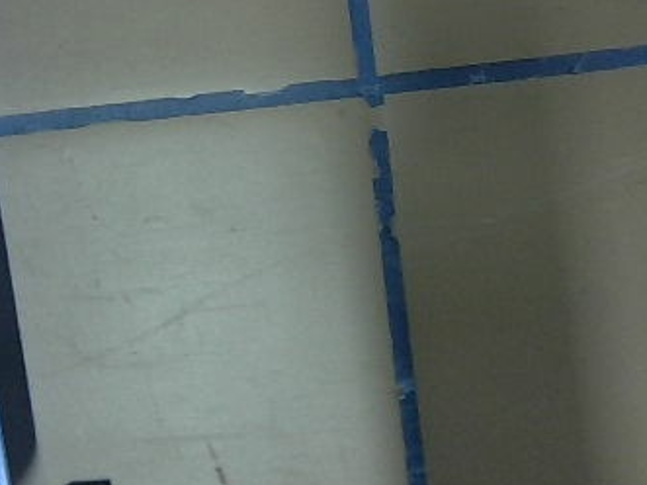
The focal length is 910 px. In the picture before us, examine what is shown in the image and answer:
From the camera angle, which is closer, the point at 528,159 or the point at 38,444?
the point at 528,159

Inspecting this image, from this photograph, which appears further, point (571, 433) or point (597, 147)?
point (571, 433)

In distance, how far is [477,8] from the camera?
437 mm

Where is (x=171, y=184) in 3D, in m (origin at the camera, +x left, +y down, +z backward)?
(0.077, -0.029, -0.456)

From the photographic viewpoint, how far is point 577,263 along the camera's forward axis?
463mm

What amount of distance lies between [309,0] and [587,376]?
0.24 m

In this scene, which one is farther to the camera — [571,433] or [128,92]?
[571,433]

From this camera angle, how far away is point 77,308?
1.543 ft

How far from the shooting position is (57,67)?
1.458 feet

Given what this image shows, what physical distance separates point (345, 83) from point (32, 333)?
207mm

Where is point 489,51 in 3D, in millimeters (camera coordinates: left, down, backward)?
(-82, -94, -441)

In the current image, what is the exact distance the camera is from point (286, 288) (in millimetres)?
467

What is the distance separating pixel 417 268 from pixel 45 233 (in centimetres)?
19.0

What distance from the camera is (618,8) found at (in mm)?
436

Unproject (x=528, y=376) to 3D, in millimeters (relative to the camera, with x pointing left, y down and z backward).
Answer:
(-106, 69, -476)

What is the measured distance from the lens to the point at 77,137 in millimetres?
452

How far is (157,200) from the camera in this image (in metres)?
0.46

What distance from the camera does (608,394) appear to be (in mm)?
477

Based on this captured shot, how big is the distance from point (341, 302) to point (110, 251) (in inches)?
4.75

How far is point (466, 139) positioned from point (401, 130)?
0.03m

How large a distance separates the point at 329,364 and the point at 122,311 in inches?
4.34
